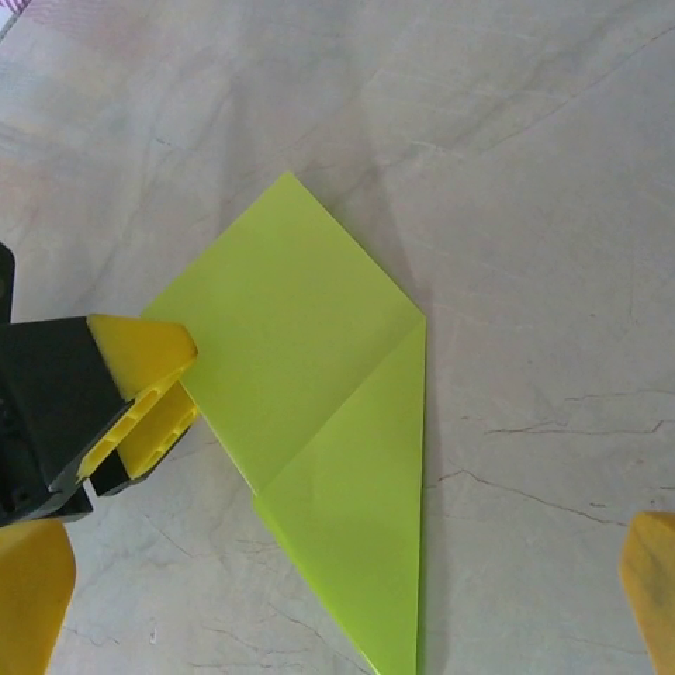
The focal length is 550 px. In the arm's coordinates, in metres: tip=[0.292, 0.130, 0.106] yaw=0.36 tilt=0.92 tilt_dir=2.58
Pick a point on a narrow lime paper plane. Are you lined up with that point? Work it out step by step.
Narrow lime paper plane: pixel (307, 378)
Where the gripper would land if lowered vertically: (543, 510)
Gap right in the picture ≈ -0.081 m
Gap up in the picture ≈ 0.048 m
Picture right, in the arm's axes = (cos(yaw), sin(yaw)) = (cos(0.36), sin(0.36)) = (0.936, 0.352)
Picture up, in the arm's axes = (-sin(yaw), cos(yaw)) = (-0.352, 0.936)
Move = gap right × picture right + gap up × picture up = -0.081 × (0.936, 0.352) + 0.048 × (-0.352, 0.936) = (-0.093, 0.016) m
New position = tip + move = (0.292, 0.130) + (-0.093, 0.016) = (0.199, 0.146) m
Length of the move = √((-0.093)² + 0.016²) = 0.094 m
Lined up (within 0.02 m)? 0.094 ≥ 0.02, so no
